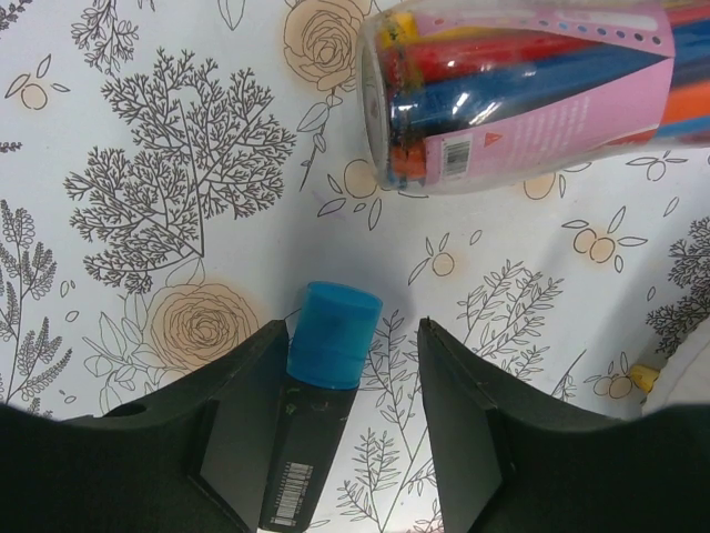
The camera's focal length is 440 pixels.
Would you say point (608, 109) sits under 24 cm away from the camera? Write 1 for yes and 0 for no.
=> 1
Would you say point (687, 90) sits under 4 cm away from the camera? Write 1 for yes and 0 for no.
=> 0
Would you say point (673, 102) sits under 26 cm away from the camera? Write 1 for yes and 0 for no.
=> 1
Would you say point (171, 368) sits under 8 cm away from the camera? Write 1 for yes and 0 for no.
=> 0
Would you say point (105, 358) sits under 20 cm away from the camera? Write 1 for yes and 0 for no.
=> 1
